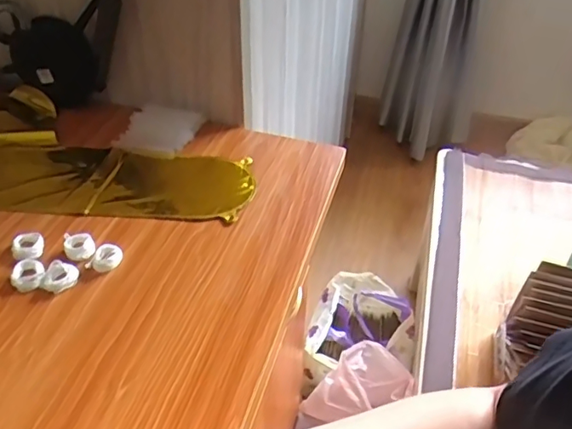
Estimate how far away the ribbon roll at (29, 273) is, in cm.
50.7
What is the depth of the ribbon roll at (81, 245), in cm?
53.7
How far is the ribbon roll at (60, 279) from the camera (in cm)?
50.4
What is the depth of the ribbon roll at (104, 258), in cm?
52.6
